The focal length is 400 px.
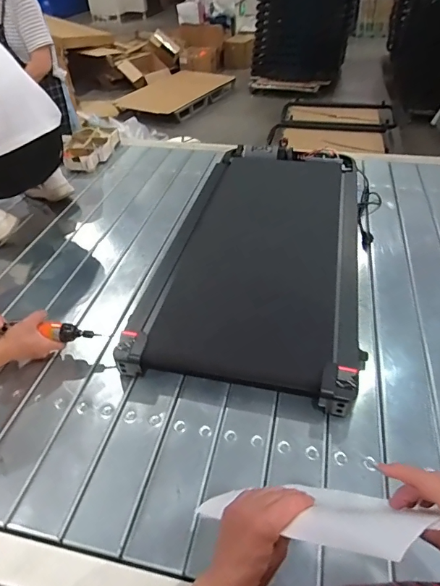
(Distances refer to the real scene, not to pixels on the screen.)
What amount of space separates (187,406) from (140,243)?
2.030ft

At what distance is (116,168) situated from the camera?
5.592 feet

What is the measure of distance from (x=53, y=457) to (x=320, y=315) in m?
0.629

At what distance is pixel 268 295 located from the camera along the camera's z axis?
101.9cm

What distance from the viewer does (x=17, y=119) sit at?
43.91 inches

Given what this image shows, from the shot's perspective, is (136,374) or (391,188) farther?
(391,188)

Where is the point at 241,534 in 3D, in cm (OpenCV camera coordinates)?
(2.0, 22.8, 38.1)

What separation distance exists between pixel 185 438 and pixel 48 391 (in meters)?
0.322

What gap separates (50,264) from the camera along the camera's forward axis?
3.850ft

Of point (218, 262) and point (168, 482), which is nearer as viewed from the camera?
point (168, 482)

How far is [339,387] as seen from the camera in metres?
0.752

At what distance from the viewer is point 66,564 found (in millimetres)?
616

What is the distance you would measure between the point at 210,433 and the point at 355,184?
100.4 cm

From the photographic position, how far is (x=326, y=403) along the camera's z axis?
0.754m

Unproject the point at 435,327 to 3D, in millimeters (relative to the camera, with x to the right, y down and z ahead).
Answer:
(508, 81, 954)

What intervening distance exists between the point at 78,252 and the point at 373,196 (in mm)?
1016

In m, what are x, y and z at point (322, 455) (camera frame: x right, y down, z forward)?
(0.183, 0.290, 0.721)

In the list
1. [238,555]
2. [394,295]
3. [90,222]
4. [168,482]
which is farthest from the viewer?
[90,222]

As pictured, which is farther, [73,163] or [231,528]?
[73,163]

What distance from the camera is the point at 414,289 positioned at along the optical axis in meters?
1.056

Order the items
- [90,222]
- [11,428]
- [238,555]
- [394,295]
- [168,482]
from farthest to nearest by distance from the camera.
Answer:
[90,222], [394,295], [11,428], [168,482], [238,555]

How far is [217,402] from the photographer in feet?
2.682

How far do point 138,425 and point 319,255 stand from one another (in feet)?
2.066
